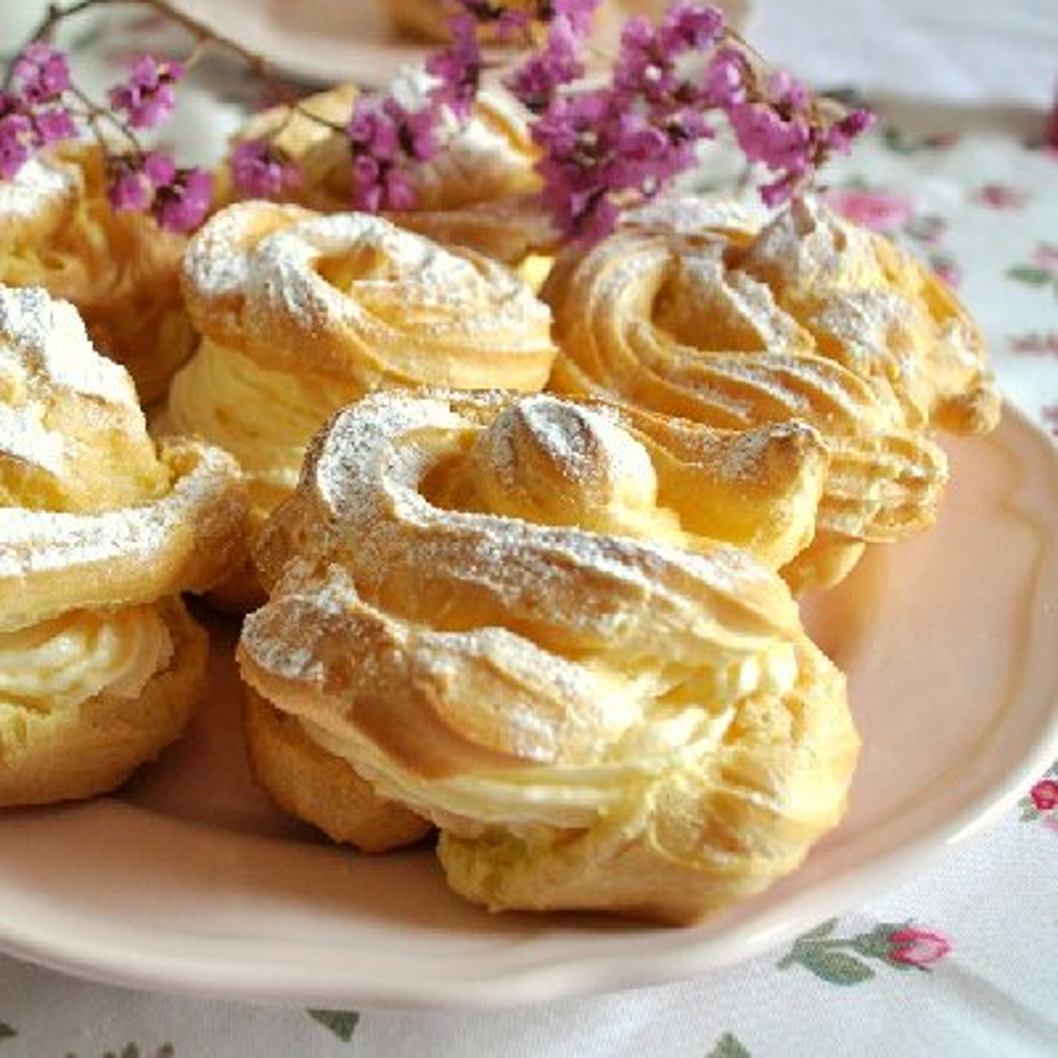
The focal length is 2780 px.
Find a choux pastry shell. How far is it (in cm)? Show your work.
Position in the image: (546, 657)
Endpoints: (276, 514), (842, 810)
Apparent size = √((842 - 276)² + (810 - 514)²) = 639 px
Actual size ≈ 8.2 cm
Distance from the camera = focal length · actual size / apparent size = 2780 · 8.2 / 639 = 35.7 cm
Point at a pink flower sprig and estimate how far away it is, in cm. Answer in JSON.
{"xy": [395, 128], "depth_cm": 48.1}
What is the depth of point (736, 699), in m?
0.36
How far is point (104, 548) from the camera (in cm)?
37.9
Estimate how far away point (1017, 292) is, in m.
0.57
